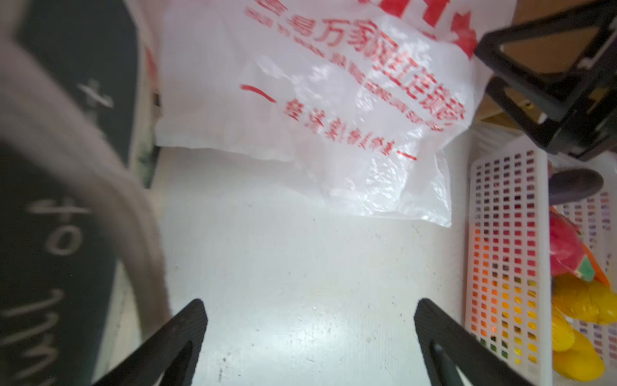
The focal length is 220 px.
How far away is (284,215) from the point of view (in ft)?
0.746

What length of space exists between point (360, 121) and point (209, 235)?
0.161 metres

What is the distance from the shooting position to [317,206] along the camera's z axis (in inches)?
9.61

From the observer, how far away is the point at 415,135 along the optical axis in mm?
178

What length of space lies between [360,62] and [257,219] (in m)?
0.155

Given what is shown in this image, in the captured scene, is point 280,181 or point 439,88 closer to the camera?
point 439,88

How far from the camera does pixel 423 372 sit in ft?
0.937

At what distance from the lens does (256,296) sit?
21.0 cm

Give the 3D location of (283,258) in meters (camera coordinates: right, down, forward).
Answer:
(-0.028, 0.066, 0.223)

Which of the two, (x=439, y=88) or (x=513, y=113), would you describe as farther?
(x=513, y=113)

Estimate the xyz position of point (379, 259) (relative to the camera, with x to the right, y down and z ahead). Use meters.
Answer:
(0.087, 0.082, 0.273)

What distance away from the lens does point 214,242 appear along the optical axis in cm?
19.9

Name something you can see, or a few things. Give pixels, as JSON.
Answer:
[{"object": "white plastic grocery bag", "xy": [317, 100]}]

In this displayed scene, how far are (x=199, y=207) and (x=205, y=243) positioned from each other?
1.21 inches

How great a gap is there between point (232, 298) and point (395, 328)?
0.679 ft

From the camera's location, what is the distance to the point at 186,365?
0.081 m

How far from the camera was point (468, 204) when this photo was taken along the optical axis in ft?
1.150

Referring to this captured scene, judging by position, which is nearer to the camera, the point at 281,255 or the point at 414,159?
the point at 414,159
